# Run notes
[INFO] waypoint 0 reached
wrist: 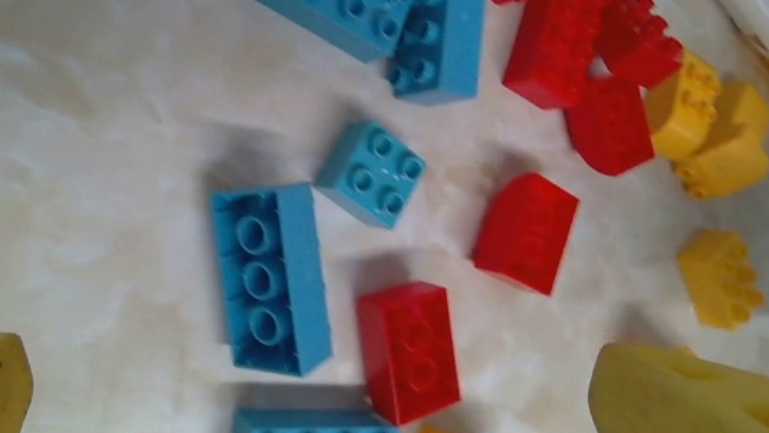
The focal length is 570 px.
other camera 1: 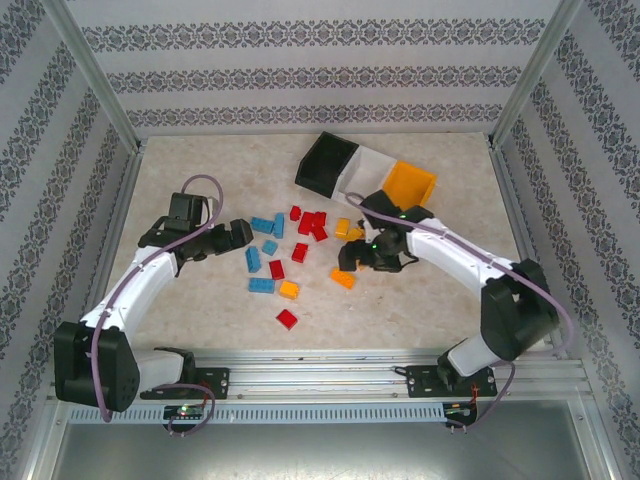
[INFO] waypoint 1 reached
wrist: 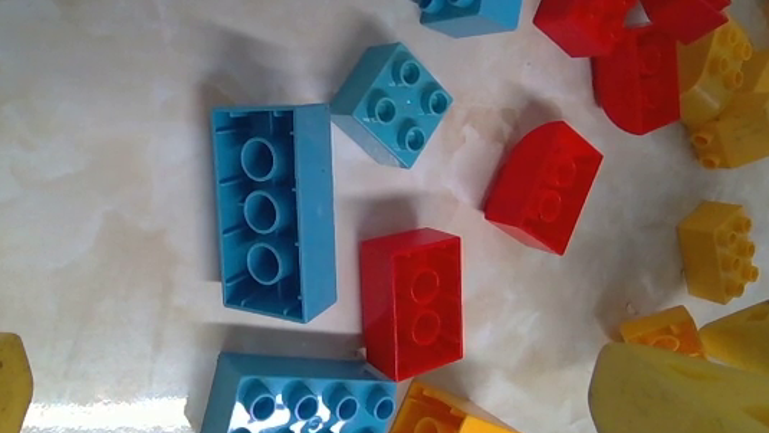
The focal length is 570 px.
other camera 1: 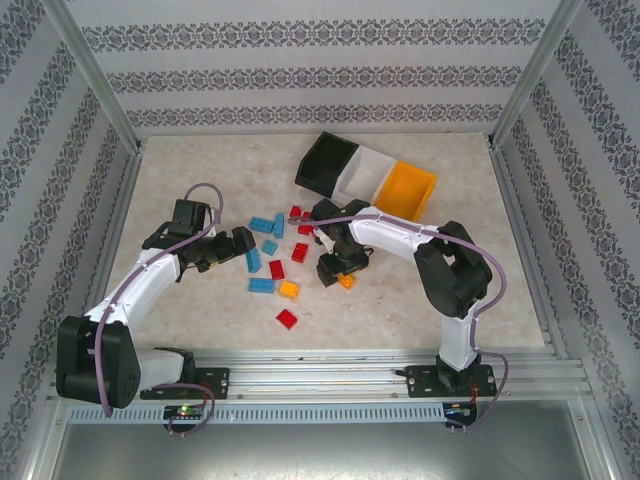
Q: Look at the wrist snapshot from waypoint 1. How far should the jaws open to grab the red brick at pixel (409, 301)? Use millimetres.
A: I'd say 38 millimeters.
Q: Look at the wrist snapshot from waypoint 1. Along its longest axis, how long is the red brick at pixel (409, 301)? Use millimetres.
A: Probably 53 millimeters.
